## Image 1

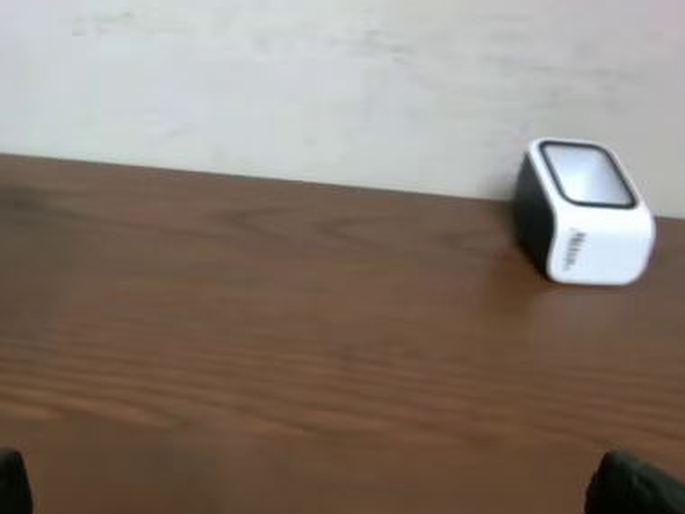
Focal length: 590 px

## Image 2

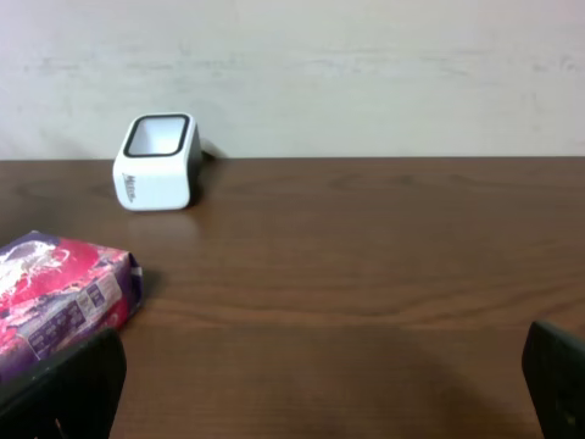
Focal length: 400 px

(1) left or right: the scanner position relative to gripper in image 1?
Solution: right
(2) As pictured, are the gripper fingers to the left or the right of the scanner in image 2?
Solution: right
